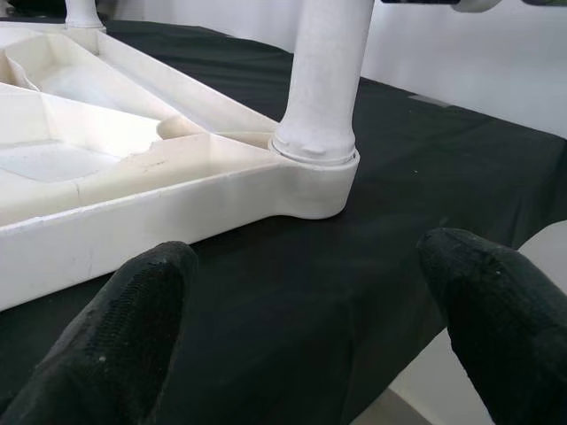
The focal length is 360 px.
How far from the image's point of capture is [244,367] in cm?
13.7

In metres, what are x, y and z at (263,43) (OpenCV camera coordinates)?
(-0.056, -0.380, 0.821)

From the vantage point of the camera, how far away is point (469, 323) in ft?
0.25

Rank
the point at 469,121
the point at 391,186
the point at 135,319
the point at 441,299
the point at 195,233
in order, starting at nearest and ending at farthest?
the point at 135,319 → the point at 441,299 → the point at 195,233 → the point at 391,186 → the point at 469,121

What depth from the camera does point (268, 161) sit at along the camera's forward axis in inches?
8.25

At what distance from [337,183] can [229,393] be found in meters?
0.13

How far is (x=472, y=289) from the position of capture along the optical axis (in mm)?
76

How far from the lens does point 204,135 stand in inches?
8.62

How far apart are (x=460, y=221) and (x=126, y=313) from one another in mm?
274

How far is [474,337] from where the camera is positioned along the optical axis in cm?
7.5

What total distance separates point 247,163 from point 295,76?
0.06 metres

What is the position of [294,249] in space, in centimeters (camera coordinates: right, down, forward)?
(0.4, 2.2, 20.6)

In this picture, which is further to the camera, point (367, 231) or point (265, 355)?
point (367, 231)

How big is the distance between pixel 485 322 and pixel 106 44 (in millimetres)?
543

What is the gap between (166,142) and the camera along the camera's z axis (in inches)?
7.92

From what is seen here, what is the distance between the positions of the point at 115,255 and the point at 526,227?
0.40 meters

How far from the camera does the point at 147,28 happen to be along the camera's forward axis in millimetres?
788

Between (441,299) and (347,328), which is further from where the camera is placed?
(347,328)

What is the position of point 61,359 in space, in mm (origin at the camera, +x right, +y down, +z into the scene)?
(-36, 24, 58)

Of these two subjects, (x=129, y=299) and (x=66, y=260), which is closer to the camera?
(x=129, y=299)

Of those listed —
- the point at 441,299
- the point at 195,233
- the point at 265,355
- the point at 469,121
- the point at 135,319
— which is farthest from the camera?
the point at 469,121

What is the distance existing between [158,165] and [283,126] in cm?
7.5

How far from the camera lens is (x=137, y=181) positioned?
0.621 ft
